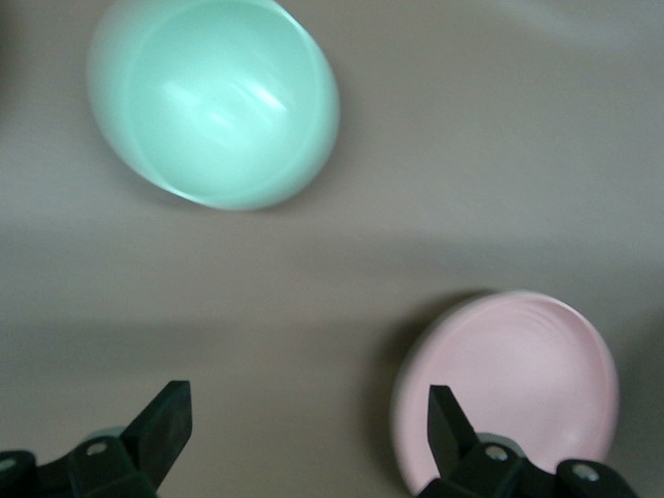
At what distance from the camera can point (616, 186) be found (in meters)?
0.36

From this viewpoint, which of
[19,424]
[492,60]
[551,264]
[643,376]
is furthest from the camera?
[643,376]

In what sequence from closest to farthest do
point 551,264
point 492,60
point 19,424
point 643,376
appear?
point 19,424 → point 492,60 → point 551,264 → point 643,376

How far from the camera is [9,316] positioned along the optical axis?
282mm

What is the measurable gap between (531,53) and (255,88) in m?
0.23

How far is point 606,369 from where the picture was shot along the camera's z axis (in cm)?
33.4

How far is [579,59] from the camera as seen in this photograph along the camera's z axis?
344 mm

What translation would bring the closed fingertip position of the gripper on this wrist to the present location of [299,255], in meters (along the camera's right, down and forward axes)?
(-0.018, -0.061, 0.150)

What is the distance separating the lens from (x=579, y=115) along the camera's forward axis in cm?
34.7

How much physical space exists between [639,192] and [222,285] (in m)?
0.38

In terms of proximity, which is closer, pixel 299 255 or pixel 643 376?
pixel 299 255

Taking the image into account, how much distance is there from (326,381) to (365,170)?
0.17 m

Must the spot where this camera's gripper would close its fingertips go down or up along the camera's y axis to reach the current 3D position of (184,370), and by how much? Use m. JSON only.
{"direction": "down", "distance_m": 0.027}

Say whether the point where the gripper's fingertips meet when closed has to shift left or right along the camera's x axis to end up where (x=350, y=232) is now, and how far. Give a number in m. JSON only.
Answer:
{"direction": "right", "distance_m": 0.022}

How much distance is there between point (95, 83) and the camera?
0.923 ft

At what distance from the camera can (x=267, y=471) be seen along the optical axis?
12.65 inches

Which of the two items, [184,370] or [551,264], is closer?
[184,370]

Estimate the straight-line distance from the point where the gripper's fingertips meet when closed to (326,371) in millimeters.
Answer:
163

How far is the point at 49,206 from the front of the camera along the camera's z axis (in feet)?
0.92

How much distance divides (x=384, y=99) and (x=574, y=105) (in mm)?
171

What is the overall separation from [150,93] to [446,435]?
0.27 metres

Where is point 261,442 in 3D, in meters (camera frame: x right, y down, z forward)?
(-0.058, 0.151, 0.319)

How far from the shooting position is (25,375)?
0.29m

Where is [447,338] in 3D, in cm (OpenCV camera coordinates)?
(8.8, 6.7, 31.4)

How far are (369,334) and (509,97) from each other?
0.23m

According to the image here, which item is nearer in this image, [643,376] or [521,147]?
[521,147]

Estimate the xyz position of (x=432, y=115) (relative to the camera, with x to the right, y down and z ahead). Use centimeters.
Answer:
(7.8, -11.2, 32.4)
